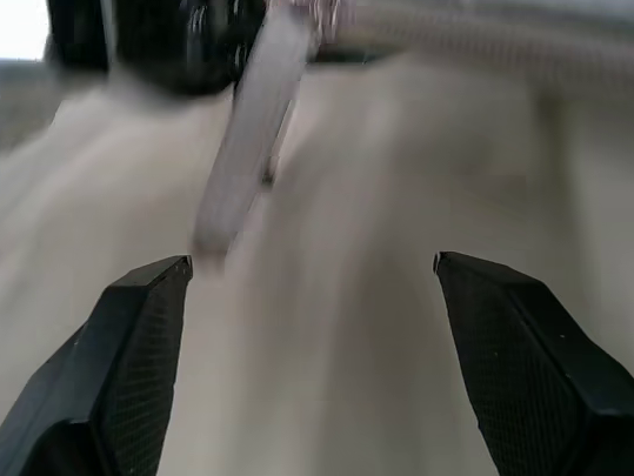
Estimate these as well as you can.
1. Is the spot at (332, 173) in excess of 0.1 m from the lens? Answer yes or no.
Yes.
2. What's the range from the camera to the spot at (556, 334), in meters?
0.066 m.
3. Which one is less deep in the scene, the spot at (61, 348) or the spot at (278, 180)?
The spot at (61, 348).
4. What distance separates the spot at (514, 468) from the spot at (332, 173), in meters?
0.105 m.
